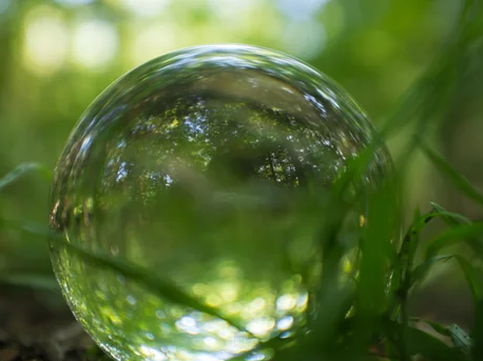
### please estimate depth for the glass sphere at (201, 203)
About 196 millimetres.

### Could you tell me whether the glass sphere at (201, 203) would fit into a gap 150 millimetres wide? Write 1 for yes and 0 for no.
1

